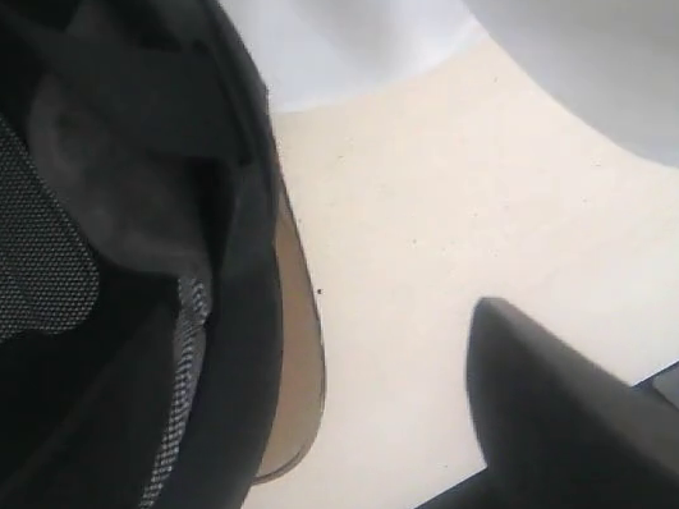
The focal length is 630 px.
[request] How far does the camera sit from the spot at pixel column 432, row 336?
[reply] 33.9 cm
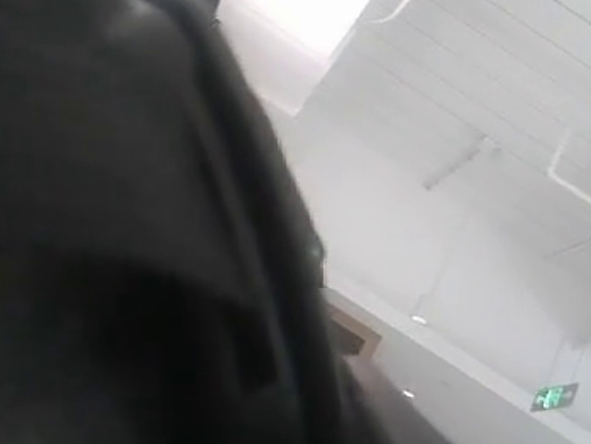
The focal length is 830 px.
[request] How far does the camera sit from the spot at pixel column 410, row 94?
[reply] 419.8 cm
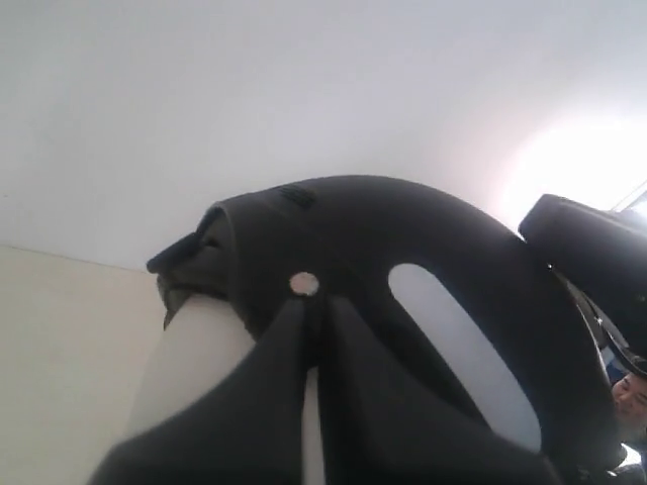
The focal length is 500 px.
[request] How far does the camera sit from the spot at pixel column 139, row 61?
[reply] 51.7 cm
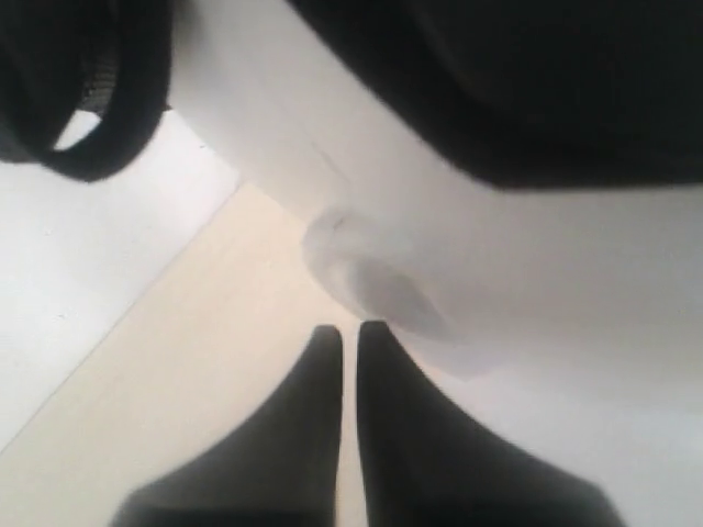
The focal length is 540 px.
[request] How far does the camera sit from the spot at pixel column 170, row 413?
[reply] 45.4 cm
